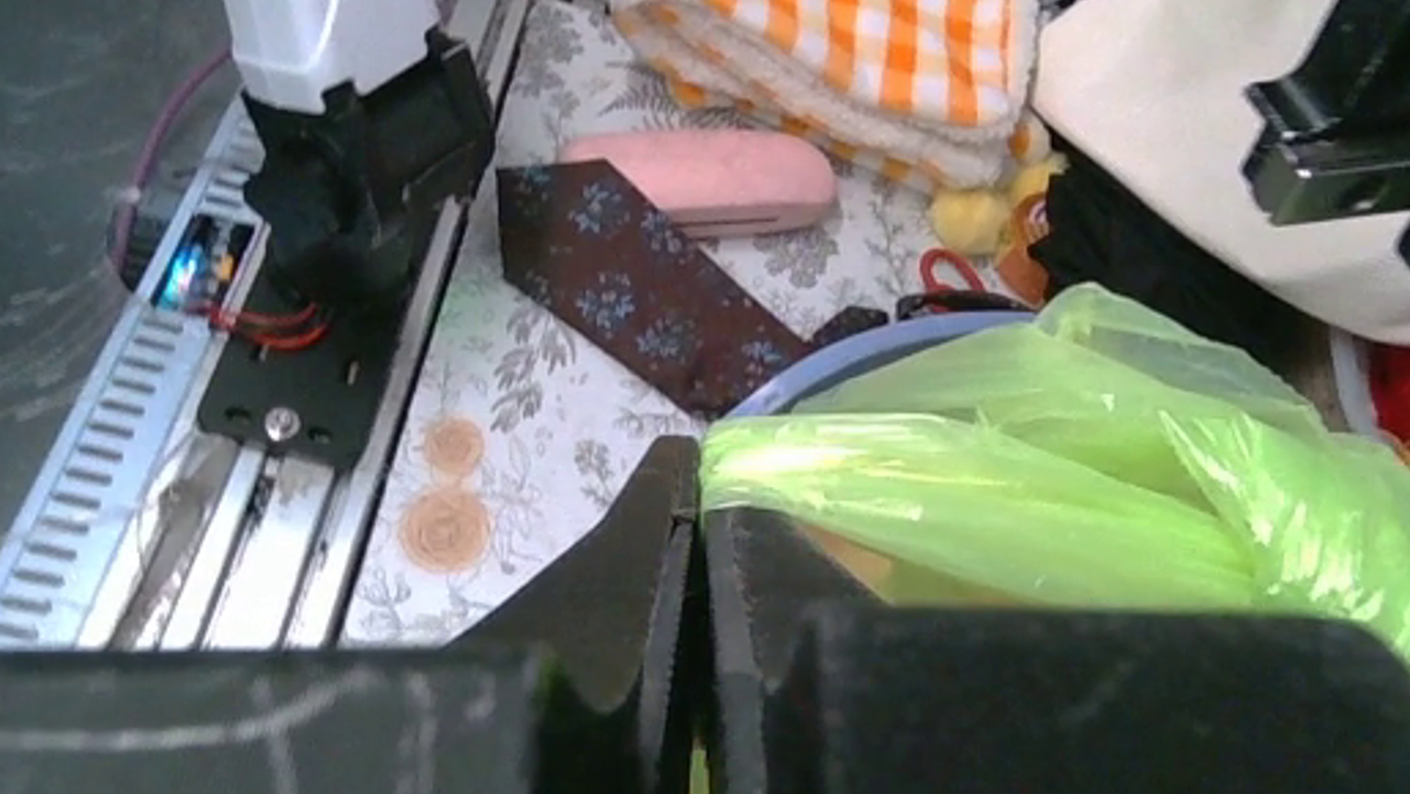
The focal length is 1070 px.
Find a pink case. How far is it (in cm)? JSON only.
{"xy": [721, 182], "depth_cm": 58.4}
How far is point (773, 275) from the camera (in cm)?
60.8
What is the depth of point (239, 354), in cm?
47.7
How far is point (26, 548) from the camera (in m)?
0.415
